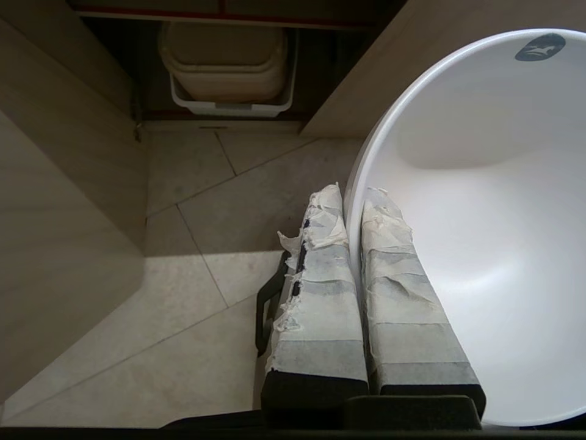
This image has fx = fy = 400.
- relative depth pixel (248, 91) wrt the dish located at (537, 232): 65.5 centimeters
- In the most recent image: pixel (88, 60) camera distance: 66.9 centimeters
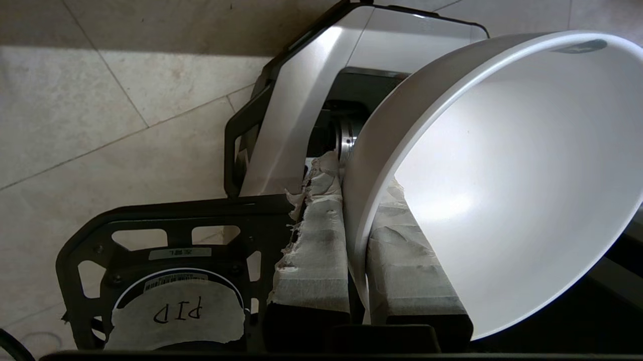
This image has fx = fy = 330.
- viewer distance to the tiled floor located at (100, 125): 68.2 centimeters
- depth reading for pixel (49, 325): 90.5 centimeters
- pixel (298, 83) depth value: 51.3 centimeters
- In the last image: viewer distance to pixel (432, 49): 53.3 centimeters
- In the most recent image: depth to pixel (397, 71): 53.7 centimeters
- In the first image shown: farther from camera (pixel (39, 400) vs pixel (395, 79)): Pixel (39, 400)
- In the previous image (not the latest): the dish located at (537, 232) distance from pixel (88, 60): 71.5 centimeters
